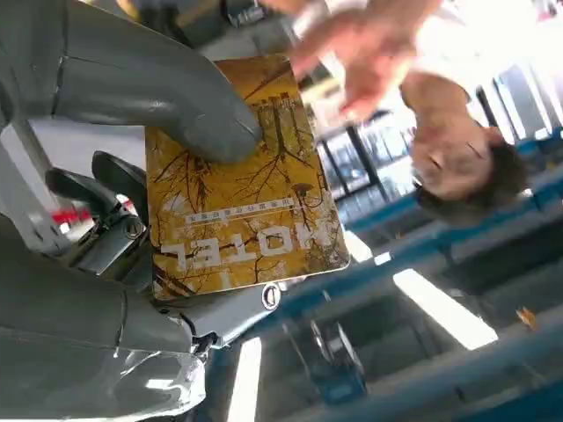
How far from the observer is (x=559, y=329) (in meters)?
2.180

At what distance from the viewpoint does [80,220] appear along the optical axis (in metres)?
1.712

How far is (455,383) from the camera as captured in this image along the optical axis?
7.363 ft

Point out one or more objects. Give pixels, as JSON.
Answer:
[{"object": "yellow hotel card", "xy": [244, 176]}]

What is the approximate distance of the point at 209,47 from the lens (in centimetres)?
294.3

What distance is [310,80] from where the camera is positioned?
253.8cm

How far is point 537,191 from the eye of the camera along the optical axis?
392.0 centimetres

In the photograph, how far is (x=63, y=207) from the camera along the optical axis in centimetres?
166.9
